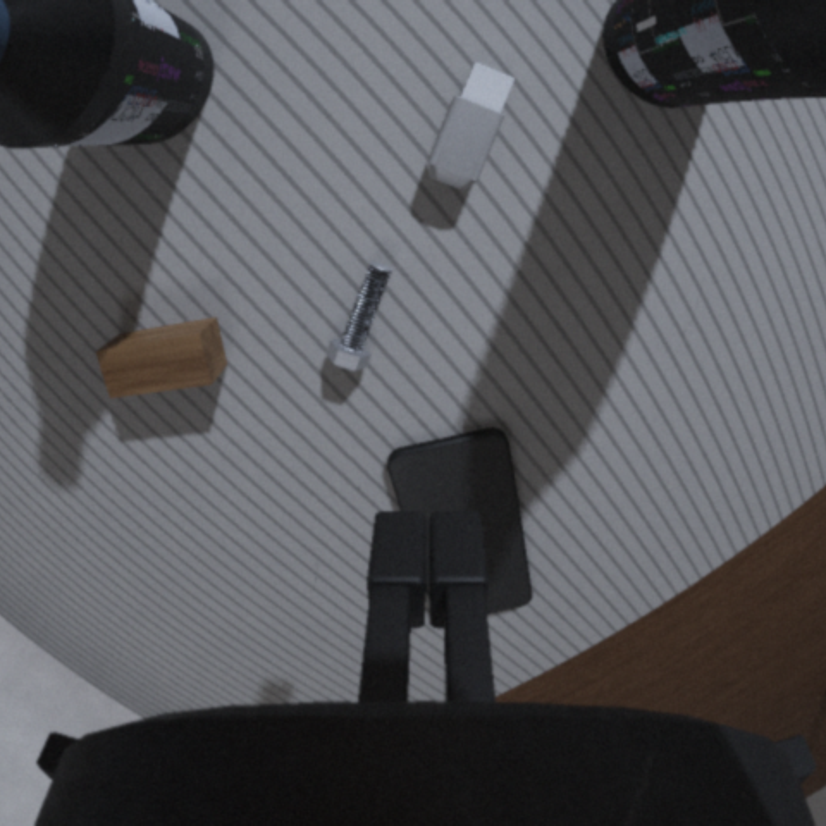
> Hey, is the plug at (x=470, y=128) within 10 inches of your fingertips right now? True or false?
True
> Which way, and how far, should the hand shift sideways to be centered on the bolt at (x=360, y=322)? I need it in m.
Should be 0.032 metres left.
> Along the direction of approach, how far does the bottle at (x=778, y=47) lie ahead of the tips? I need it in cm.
6.6 centimetres.
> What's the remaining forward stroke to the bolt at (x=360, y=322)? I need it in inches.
About 6.5 inches, forward only.
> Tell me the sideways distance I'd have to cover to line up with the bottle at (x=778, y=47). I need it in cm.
About 10.0 centimetres right.
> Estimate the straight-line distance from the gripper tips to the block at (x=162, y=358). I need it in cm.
Distance is 19.5 centimetres.
